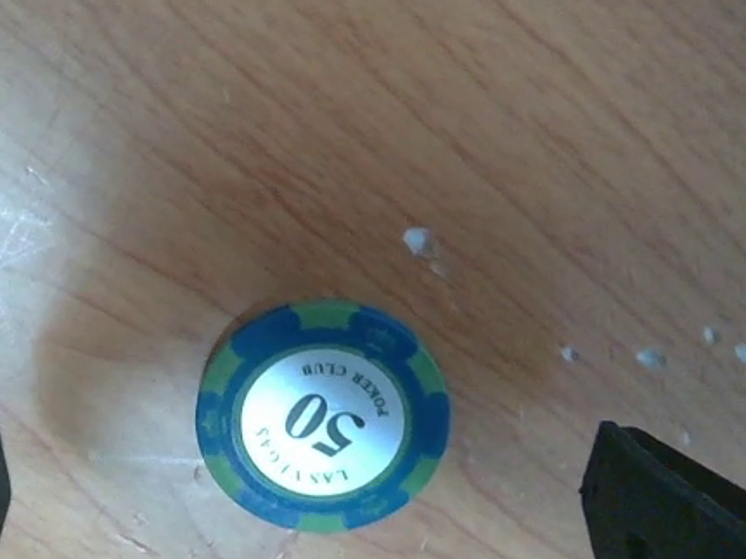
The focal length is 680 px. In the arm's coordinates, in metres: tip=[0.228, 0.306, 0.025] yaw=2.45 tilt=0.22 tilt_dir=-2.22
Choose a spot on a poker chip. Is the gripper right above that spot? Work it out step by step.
Poker chip: pixel (324, 400)
Spot straight below the gripper: (297, 420)
Offset right in the picture ≈ 0.004 m
Offset up in the picture ≈ 0.003 m
Picture right, in the arm's axes = (cos(yaw), sin(yaw)) = (cos(2.45), sin(2.45)) = (-0.770, 0.638)
Picture up, in the arm's axes = (-sin(yaw), cos(yaw)) = (-0.638, -0.770)
Move = offset right × picture right + offset up × picture up = 0.004 × (-0.770, 0.638) + 0.003 × (-0.638, -0.770) = (-0.005, 0.000) m
New position = tip + move = (0.228, 0.306) + (-0.005, 0.000) = (0.223, 0.306) m
Distance to move = √((-0.005)² + 0.000²) = 0.005 m
Lined up (within 0.02 m)? 0.005 < 0.02, so yes
